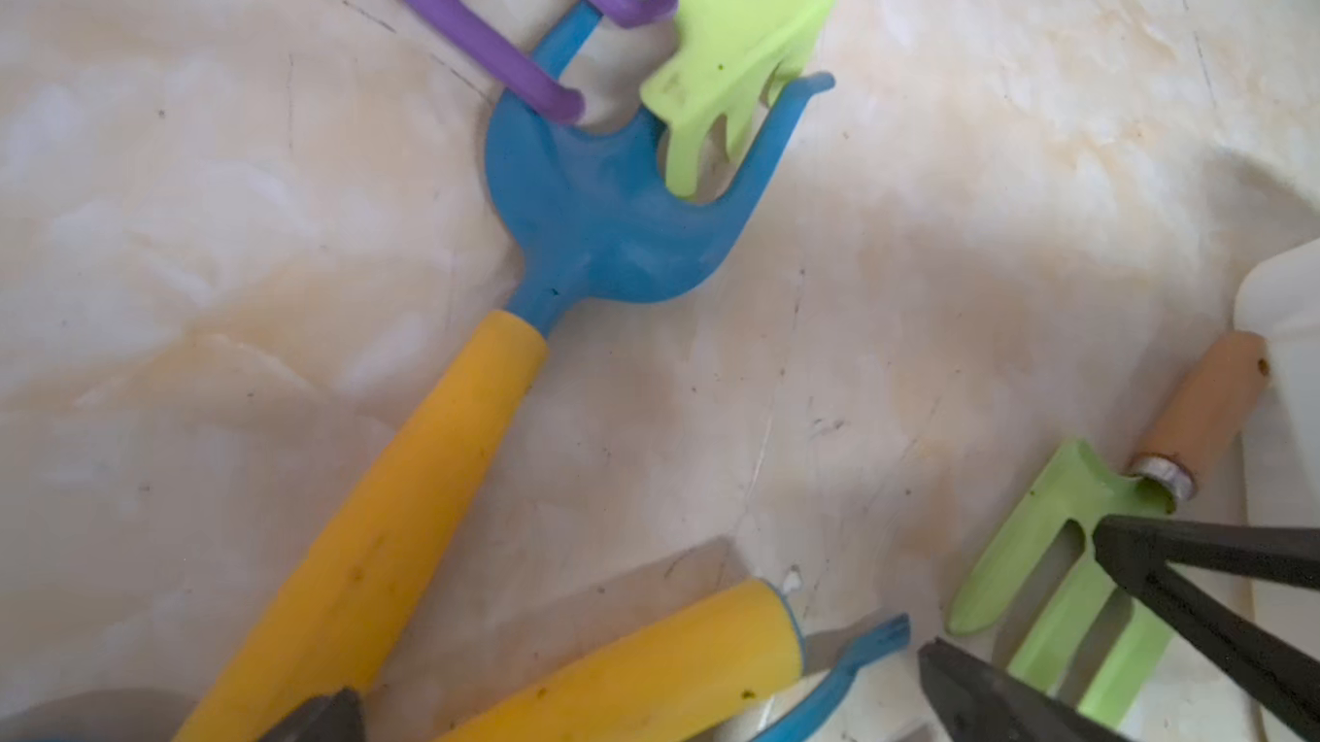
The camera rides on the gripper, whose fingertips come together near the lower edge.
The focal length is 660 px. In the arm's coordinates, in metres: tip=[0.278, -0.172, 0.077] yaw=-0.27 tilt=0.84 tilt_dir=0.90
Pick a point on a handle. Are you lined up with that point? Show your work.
Handle: pixel (317, 646)
Going straight down, the gripper lands at: (564, 675)
Error right in the picture ≈ -0.049 m
Error up in the picture ≈ 0.007 m
Picture right, in the arm's axes = (cos(yaw), sin(yaw)) = (cos(-0.27), sin(-0.27)) = (0.964, -0.267)
Picture up, in the arm's axes = (-sin(yaw), cos(yaw)) = (0.267, 0.964)
Move = error right × picture right + error up × picture up = -0.049 × (0.964, -0.267) + 0.007 × (0.267, 0.964) = (-0.045, 0.020) m
Target = tip + move = (0.278, -0.172) + (-0.045, 0.020) = (0.233, -0.152) m
Distance to move = √((-0.045)² + 0.020²) = 0.049 m
Lined up (within 0.02 m)? 0.049 ≥ 0.02, so no
